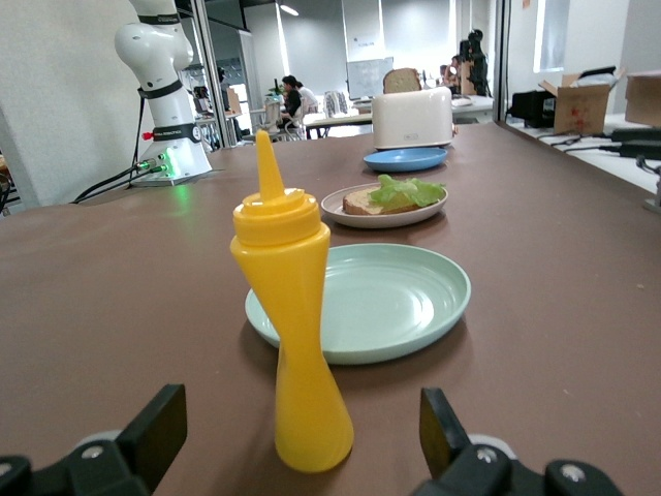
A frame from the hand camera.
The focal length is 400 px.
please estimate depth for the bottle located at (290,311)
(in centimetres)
17.4 cm.

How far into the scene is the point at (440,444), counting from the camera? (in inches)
4.7 in.

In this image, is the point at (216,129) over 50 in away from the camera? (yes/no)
Yes.

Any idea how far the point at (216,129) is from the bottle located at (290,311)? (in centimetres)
179.7 cm.

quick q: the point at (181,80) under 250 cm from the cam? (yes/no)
Yes.

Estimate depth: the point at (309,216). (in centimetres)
16.9 cm.

